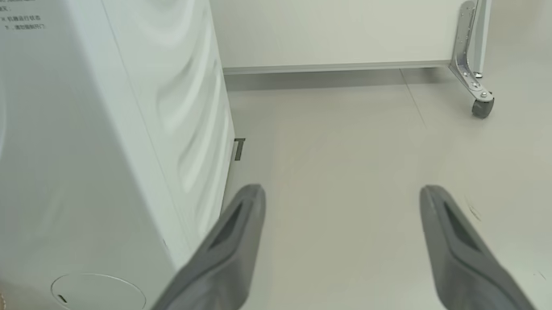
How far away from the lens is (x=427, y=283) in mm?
585

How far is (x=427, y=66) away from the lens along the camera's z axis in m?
1.06

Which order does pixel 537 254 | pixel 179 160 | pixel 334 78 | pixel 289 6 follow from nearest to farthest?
1. pixel 179 160
2. pixel 537 254
3. pixel 289 6
4. pixel 334 78

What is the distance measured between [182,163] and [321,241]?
0.28 meters

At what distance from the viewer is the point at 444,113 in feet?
3.16

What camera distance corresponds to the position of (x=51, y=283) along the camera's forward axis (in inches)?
19.61

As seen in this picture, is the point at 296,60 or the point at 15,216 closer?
the point at 15,216

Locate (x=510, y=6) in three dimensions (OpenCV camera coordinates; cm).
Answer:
(101.3, -64.6, 160.6)

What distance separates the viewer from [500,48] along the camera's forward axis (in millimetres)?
1259

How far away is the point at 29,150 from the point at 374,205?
1.786 feet

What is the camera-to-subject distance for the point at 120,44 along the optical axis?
364mm

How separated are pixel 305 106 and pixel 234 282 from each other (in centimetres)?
96.6

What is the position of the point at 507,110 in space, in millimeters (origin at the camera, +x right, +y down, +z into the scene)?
(593, -114, 955)

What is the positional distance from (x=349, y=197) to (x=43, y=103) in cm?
53.9

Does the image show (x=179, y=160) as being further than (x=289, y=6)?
No

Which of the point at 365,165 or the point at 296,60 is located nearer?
the point at 365,165

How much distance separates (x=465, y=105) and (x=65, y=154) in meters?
0.93

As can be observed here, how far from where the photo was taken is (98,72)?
32.8 cm

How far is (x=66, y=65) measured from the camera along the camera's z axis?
12.46 inches

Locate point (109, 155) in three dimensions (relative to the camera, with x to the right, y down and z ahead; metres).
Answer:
(-0.148, 0.001, 0.373)

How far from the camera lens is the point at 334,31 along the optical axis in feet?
3.23

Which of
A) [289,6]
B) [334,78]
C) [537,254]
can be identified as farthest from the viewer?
[334,78]

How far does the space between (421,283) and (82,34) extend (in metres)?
0.54
